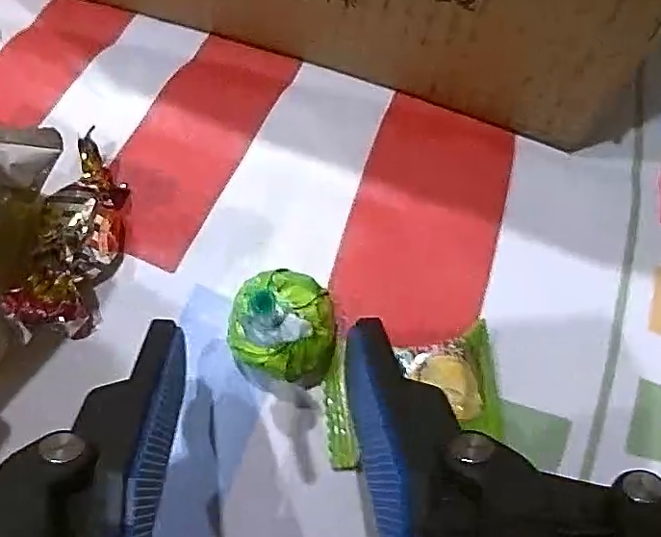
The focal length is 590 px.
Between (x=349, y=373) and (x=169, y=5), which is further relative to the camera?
(x=169, y=5)

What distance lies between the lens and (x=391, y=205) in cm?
16.5

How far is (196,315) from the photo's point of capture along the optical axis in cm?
15.0

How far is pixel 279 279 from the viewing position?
0.439 feet

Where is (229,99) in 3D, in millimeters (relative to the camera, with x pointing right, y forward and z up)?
(-31, 175, 51)

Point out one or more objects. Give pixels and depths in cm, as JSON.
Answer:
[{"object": "green-wrapped lollipop", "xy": [283, 327], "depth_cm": 12.9}, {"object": "checked red-white-green tabletop", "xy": [276, 130], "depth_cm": 17.2}]

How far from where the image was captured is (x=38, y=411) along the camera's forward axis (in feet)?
0.45

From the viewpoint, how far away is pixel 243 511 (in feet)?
0.44

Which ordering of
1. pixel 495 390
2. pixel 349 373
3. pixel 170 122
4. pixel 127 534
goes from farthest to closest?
pixel 170 122
pixel 495 390
pixel 349 373
pixel 127 534

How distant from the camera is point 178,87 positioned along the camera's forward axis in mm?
175

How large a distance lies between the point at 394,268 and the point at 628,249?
74 mm

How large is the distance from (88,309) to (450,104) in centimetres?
12.1

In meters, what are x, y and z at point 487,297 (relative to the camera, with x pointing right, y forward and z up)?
(0.042, 0.157, -0.009)

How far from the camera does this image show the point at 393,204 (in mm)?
165

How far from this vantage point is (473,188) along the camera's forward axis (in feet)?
0.55

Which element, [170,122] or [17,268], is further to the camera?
[170,122]
